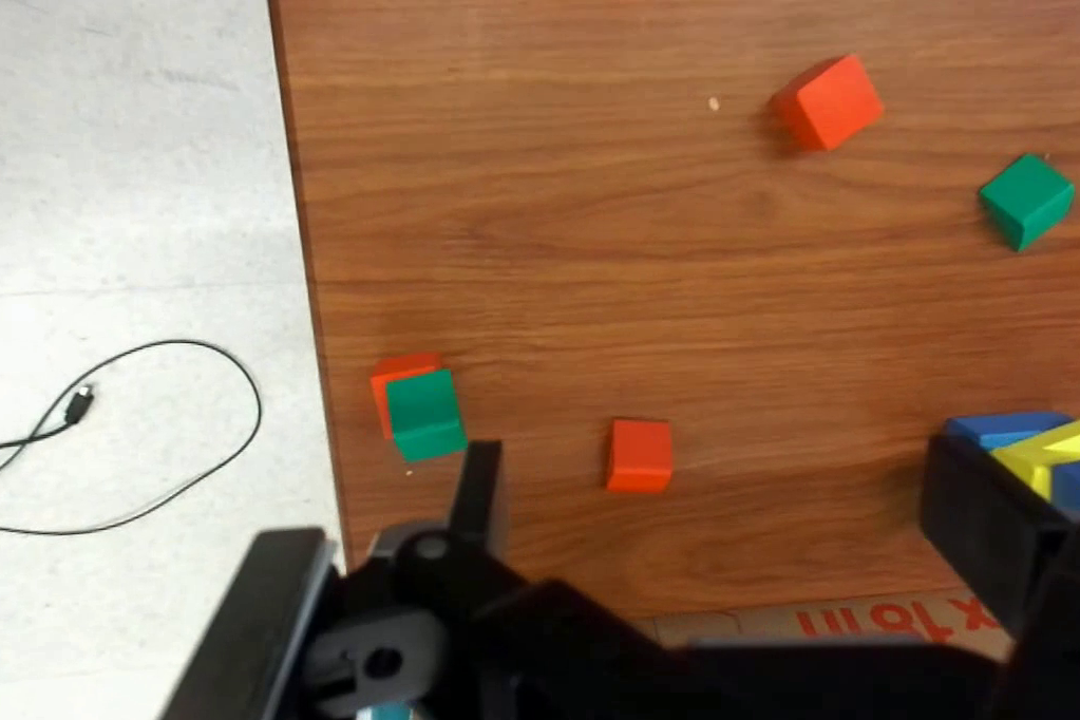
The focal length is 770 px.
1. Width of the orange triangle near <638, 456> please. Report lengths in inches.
Somewhere near 1.3 in.
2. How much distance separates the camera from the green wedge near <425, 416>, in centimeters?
The depth is 33.9 cm.
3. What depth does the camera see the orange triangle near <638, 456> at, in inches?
It's 15.1 in away.
